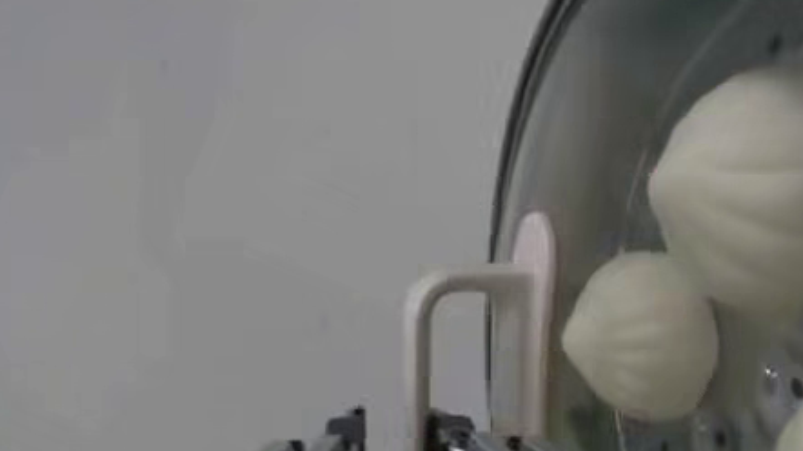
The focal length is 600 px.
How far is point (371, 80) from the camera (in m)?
0.51
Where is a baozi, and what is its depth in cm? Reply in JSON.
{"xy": [640, 337], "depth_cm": 24.7}
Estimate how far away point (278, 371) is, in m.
0.54
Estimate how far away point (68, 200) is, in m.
0.51
